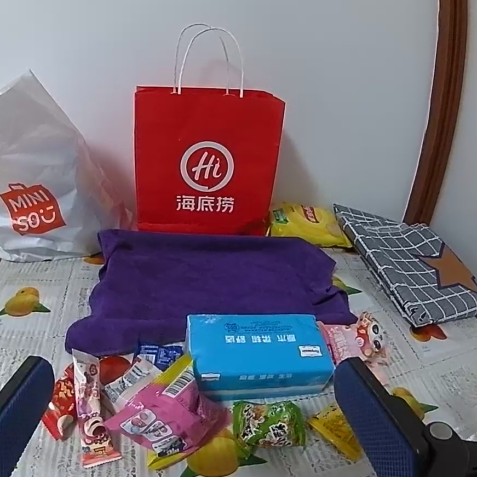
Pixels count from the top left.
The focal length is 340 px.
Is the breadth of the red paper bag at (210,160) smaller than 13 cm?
No
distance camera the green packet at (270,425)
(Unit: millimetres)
280 mm
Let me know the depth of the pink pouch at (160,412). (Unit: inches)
10.5 in
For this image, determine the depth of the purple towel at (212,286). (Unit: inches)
20.0 in
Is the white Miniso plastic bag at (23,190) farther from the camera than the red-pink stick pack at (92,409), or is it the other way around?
The white Miniso plastic bag
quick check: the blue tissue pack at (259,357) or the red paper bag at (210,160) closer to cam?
The blue tissue pack
